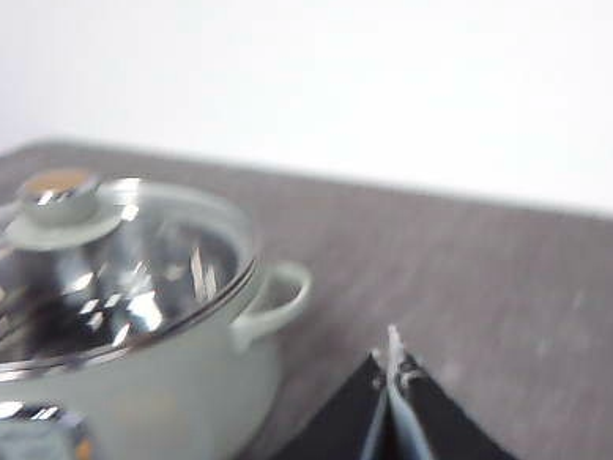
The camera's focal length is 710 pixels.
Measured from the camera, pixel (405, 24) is eight hundred three millimetres away.
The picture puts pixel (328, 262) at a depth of seven hundred thirty-six millimetres.
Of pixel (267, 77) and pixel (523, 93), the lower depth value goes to pixel (523, 93).
